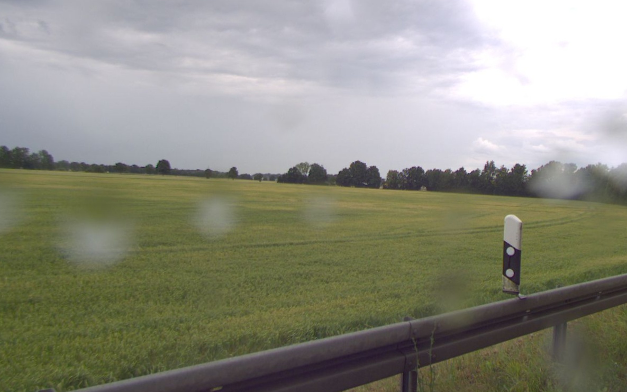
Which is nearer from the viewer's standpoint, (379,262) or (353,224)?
(379,262)

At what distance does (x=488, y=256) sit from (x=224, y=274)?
12477 millimetres

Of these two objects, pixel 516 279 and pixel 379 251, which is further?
pixel 379 251

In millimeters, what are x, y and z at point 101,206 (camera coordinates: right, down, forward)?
(-17091, 817, 43762)

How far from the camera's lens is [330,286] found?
14.0 m

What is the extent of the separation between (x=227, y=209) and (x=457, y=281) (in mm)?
35217

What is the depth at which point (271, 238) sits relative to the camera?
85.8 ft

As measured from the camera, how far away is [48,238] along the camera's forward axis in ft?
72.5

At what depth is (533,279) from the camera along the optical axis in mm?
14852

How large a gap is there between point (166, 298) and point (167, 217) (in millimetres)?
24435

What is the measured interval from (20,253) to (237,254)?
703cm

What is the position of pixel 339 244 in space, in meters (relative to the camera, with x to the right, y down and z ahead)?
(1.26, 2.17, 24.19)

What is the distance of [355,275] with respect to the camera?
1601cm

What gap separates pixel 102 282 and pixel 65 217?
20.7m

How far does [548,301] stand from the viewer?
45.3 ft

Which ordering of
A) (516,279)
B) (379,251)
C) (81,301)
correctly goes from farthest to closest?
(379,251) → (516,279) → (81,301)

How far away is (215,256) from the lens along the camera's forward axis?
19187mm

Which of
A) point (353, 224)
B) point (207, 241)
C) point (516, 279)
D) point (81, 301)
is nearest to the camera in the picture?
point (81, 301)

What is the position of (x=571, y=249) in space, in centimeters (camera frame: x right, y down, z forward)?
(1329, 268, 2624)

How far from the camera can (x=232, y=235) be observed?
26.3m

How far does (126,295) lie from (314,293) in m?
4.38

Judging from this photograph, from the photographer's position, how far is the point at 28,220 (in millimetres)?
29727

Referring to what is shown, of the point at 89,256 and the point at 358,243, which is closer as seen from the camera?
the point at 89,256
